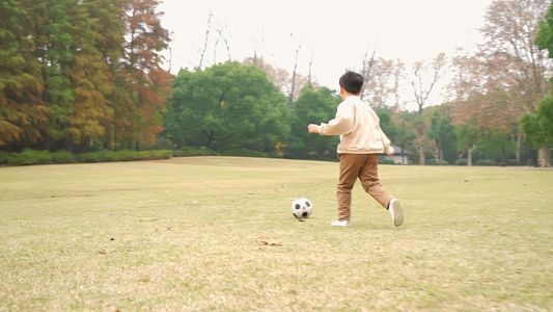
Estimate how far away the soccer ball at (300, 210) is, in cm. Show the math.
Endpoints: (302, 197), (302, 220)
Physical size ≈ 29.6 cm
Size in the image = 220 - 197 = 23 px
Focal length ≈ 470 px
Depth = focal length · physical size / size in the image = 470 · 29.6 / 23 = 604.9 cm
